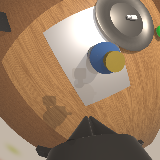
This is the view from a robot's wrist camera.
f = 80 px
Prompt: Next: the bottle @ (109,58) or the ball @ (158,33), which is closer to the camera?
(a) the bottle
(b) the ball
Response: (a)

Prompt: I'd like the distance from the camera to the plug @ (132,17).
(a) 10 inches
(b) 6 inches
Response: (b)

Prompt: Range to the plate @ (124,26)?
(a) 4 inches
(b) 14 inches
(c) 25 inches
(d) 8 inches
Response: (d)

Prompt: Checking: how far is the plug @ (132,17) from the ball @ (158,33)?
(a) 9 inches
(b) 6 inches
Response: (b)

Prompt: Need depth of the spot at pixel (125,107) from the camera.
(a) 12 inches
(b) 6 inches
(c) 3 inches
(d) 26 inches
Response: (a)

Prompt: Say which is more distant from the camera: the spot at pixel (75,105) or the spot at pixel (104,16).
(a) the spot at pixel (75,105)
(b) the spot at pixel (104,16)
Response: (a)

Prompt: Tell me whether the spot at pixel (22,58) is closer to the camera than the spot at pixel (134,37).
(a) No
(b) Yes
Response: (a)

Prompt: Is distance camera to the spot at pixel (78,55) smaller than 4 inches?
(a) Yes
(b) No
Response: (b)

